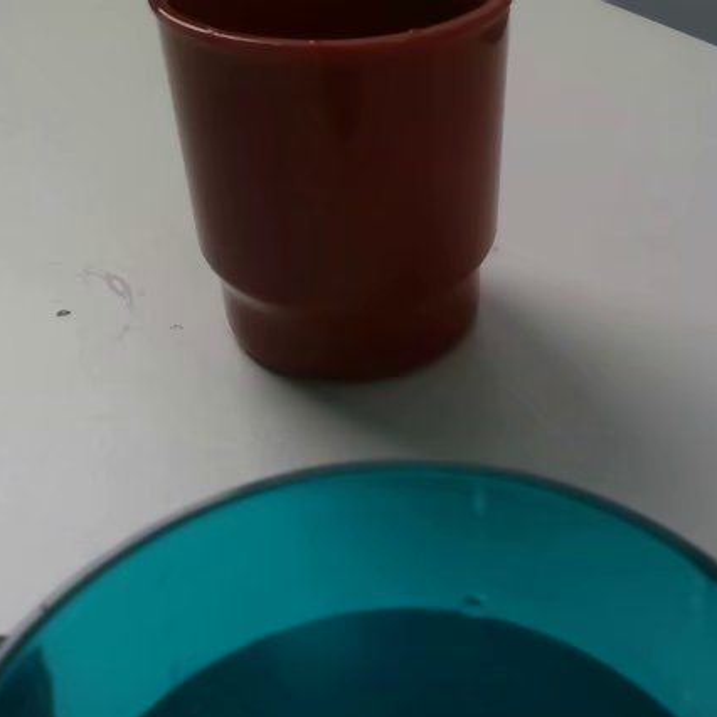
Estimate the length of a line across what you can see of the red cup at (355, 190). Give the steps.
True span ~ 7.2 cm
Opposite edges: (191, 190), (497, 190)
Apparent span = 497 - 191 = 306 px
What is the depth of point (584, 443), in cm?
24.4
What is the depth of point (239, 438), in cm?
24.6
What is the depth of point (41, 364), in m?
0.27
